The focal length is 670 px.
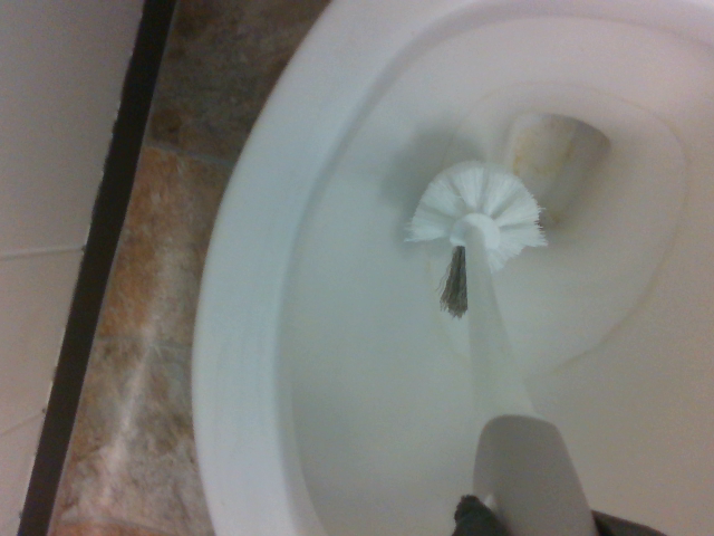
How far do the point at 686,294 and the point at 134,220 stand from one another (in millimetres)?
554

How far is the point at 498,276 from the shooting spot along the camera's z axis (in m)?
0.504

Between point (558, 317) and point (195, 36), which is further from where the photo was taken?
point (195, 36)

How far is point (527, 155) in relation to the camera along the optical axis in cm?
55.6

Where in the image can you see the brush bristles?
[476, 216]

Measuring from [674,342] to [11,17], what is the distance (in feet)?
1.798

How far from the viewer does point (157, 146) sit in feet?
2.461

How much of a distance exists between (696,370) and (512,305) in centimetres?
12.4

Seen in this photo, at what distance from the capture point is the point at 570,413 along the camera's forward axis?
0.455 m

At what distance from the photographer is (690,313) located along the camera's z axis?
0.451 meters

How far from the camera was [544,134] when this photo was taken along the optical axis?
1.833ft

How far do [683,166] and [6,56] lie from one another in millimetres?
517

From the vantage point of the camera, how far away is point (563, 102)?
48.1cm

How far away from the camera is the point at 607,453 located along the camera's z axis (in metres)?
0.437

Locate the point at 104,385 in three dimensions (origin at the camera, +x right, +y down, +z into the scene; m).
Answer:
(-0.286, 0.141, 0.766)

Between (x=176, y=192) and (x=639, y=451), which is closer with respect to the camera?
(x=639, y=451)

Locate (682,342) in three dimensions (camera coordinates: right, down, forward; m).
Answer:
(0.212, 0.054, 0.448)

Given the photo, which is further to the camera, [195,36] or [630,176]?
[195,36]
